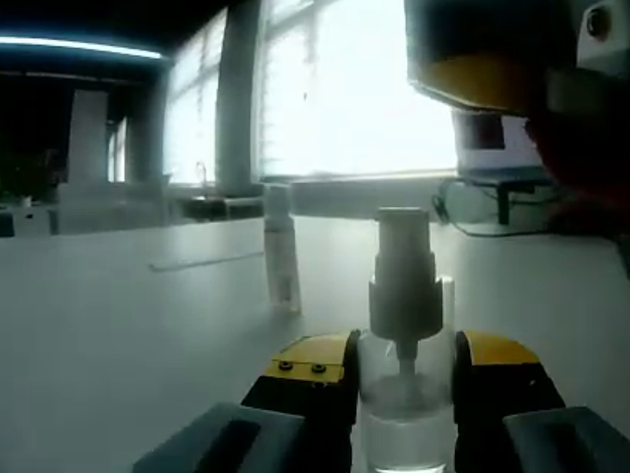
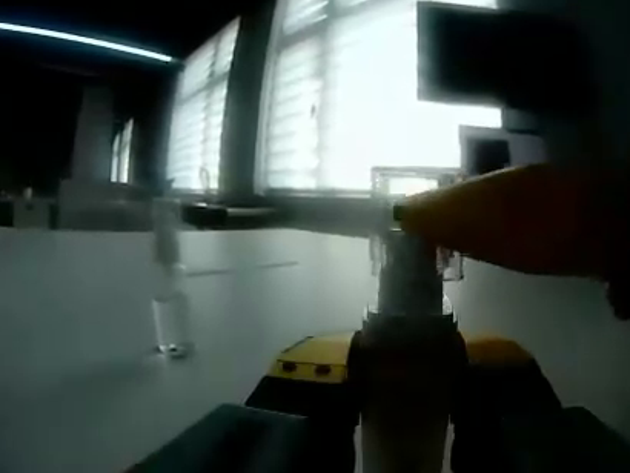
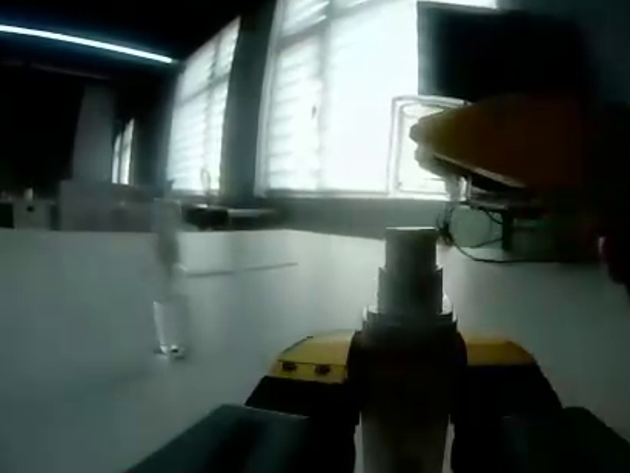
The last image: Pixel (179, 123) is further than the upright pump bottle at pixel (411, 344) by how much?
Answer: 11.5 feet
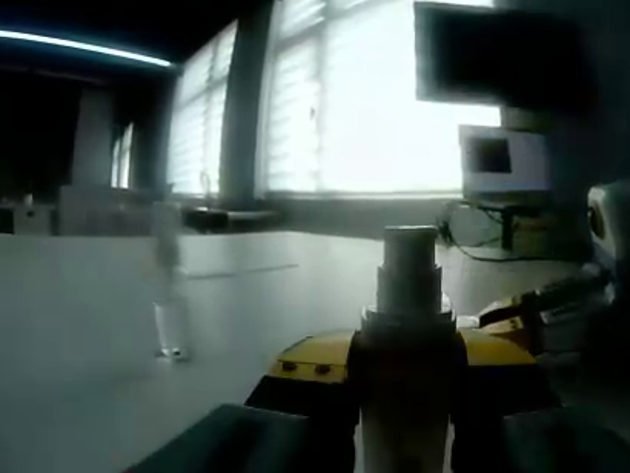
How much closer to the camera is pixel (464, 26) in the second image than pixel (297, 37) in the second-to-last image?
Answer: 4.1 feet
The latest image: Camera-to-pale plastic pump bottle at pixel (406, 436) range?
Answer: 0.3 feet
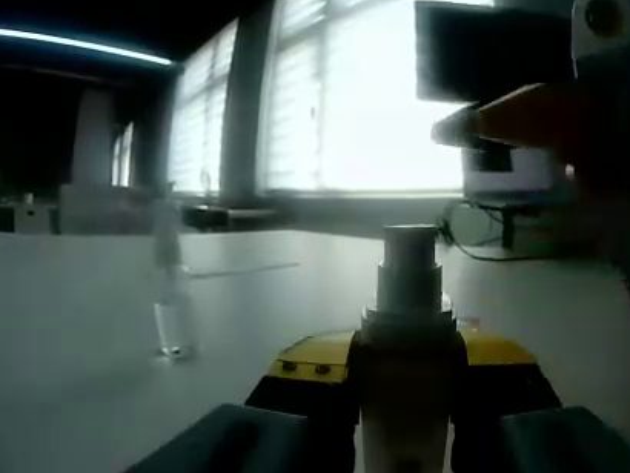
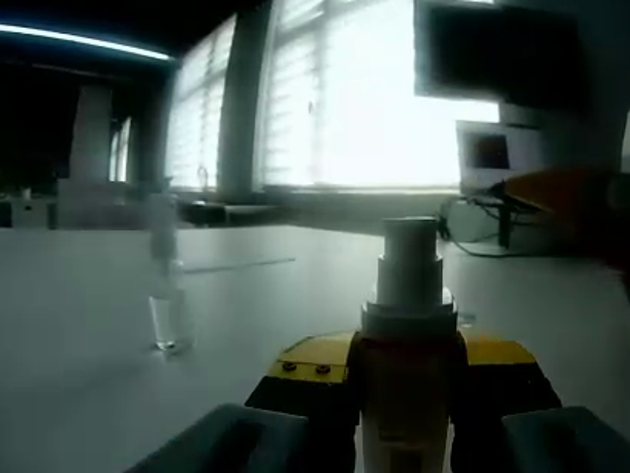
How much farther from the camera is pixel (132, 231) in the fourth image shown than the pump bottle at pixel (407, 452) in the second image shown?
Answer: 3.1 feet
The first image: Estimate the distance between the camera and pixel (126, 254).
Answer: 2.0 feet
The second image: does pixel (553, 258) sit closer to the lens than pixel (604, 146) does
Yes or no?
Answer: yes
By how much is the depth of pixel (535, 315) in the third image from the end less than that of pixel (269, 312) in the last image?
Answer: 0.5 feet
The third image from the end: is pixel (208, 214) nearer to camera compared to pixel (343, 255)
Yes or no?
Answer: no
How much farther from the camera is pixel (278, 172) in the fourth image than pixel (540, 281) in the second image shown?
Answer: 5.7 feet
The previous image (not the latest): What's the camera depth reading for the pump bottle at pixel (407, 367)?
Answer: 0.3 feet
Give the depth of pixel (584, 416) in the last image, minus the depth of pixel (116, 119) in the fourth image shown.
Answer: -14.4 feet
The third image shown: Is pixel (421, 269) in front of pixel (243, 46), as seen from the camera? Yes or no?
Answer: yes
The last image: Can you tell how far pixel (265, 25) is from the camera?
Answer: 7.5 feet
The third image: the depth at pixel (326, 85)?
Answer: 6.0 feet
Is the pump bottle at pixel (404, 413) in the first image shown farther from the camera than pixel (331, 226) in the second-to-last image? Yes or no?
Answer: no
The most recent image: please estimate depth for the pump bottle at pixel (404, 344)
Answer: 0.3 feet
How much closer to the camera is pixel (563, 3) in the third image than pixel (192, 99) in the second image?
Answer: 8.4 feet
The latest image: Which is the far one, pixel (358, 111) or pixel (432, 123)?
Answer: pixel (358, 111)
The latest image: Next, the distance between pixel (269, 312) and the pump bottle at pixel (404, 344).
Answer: 0.9 feet
